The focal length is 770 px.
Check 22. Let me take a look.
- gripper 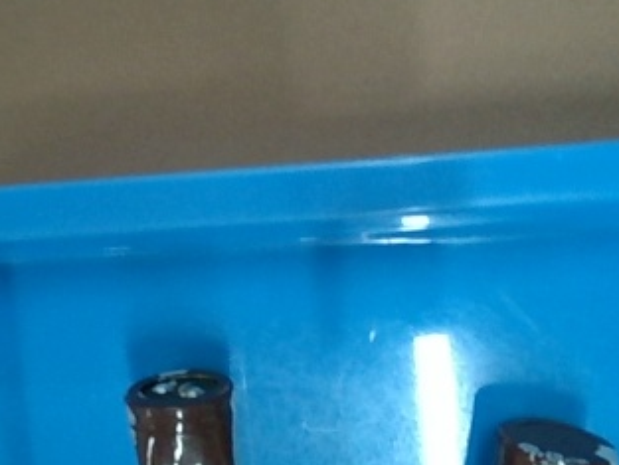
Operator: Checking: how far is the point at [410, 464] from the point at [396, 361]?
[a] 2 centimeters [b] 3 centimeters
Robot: [b] 3 centimeters
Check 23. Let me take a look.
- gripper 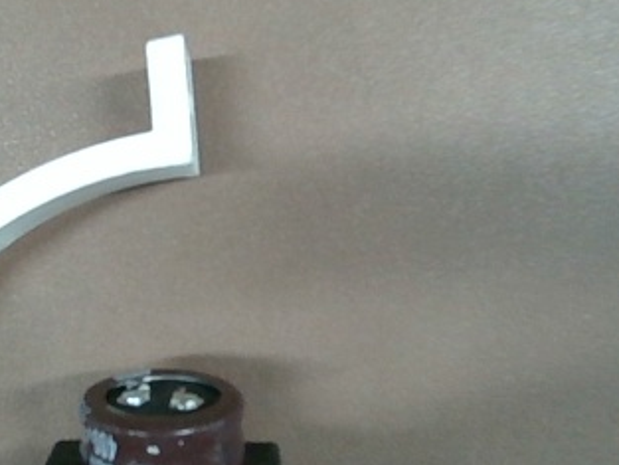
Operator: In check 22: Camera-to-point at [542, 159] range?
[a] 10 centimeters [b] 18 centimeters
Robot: [b] 18 centimeters
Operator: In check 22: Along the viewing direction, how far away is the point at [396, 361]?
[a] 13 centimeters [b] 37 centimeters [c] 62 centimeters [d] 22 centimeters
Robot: [d] 22 centimeters
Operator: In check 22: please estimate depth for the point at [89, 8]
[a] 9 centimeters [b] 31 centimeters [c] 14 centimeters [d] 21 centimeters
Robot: [d] 21 centimeters
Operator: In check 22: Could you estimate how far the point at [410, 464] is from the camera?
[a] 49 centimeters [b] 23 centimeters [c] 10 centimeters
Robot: [b] 23 centimeters
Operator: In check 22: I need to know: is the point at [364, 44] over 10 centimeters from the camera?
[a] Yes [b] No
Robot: [a] Yes
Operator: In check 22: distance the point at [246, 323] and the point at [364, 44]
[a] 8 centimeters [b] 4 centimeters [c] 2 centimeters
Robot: [a] 8 centimeters
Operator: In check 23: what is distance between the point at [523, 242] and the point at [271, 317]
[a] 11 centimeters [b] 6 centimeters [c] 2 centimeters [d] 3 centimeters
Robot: [b] 6 centimeters
